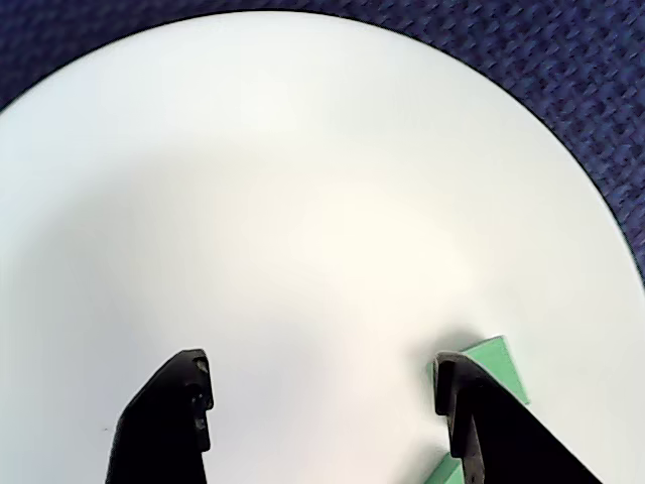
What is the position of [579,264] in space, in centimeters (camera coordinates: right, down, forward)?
(7.9, 1.0, 18.9)

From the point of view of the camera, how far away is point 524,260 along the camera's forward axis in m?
0.19

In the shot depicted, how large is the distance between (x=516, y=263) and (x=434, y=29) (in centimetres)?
9.7

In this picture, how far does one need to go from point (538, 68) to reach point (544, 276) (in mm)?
88

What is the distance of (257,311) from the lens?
178mm

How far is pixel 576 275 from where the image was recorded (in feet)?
0.62

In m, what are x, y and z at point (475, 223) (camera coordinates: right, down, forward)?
(0.039, -0.005, 0.189)

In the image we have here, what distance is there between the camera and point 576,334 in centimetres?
18.2

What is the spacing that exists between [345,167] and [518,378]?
93 millimetres

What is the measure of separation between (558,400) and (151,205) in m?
0.16

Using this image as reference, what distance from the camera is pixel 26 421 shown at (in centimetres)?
15.4

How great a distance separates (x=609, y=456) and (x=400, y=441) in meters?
0.08

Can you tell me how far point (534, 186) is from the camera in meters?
0.19

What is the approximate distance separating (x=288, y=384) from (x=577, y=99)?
158mm

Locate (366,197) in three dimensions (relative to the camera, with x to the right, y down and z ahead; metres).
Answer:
(0.001, -0.014, 0.187)

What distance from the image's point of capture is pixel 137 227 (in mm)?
177

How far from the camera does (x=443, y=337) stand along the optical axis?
18.1 centimetres

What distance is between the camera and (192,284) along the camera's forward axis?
177mm
